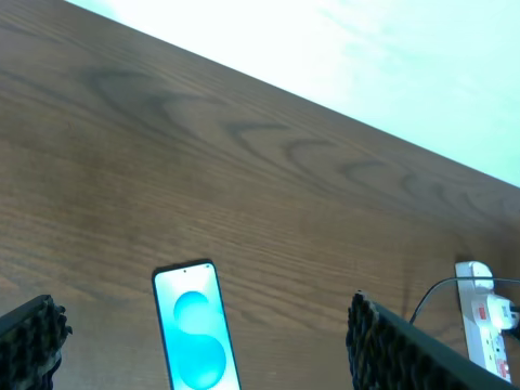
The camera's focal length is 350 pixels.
Compute the distance along the gripper's forward axis from the finger tips to the phone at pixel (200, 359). (Unit: centimeters) 18.8
What lateral offset separates the phone from the gripper's fingertips in centimeters? Use signs: + is right. -0.9
Measure how far the phone sits above or below the gripper's centerline in the wrist view. (Unit: centimeters) Use signs: + is down. 24.9
